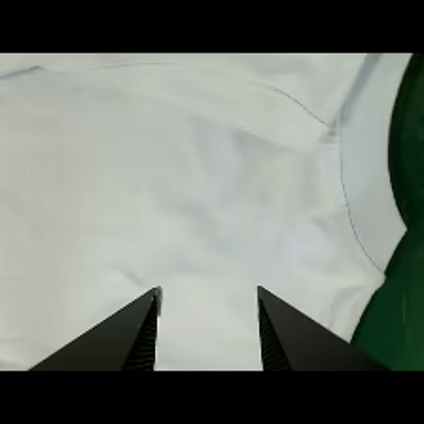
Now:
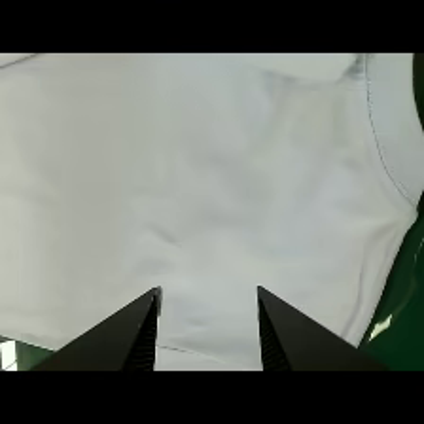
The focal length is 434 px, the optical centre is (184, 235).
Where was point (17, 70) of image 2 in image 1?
out of view
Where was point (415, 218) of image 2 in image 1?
[383, 281]
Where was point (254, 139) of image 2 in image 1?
[227, 192]
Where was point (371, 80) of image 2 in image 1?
[345, 148]
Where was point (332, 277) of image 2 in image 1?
hidden
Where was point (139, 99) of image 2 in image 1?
[107, 141]
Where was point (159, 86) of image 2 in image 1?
[129, 130]
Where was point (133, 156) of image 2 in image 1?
[102, 197]
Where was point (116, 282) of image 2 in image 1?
[87, 317]
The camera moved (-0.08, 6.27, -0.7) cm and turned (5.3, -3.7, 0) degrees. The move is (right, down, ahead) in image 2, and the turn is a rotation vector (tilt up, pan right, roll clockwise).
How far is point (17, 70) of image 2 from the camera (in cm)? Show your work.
In image 1: out of view, so can't triangulate
Estimated depth ≈ 35.2 cm
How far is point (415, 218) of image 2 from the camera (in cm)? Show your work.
In image 1: (383, 281)
Lens distortion: small
Without the rotation = (383, 281) rotated by (-5.3, 3.7, 0) degrees = (421, 324)
Disparity in y = 324 − 218 = 106 px
Pixels from centre = 324 − 235 = 89 px
Depth = (focal length × move down − pixels from centre × move ahead) / disparity = (434 × 6.27 − 89 × (-0.7)) / 106 = (2721.18 − (-62.3)) / 106 = 2783.48 / 106 = 26.3 cm
